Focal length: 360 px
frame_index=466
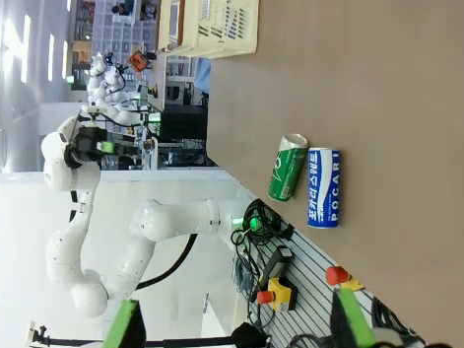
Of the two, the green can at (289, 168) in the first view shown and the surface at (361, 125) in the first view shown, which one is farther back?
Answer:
the green can at (289, 168) in the first view shown
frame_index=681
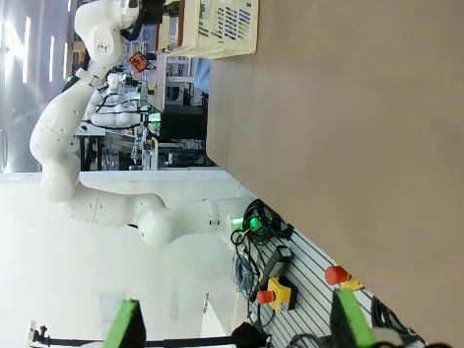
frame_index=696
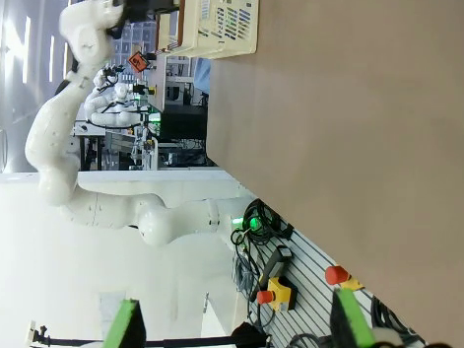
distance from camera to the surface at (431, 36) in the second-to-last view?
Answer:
0.39 meters
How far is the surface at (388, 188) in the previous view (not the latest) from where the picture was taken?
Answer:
0.49 meters
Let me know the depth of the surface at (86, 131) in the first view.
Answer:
0.90 meters
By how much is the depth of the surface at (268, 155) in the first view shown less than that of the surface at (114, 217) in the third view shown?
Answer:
0.22 meters
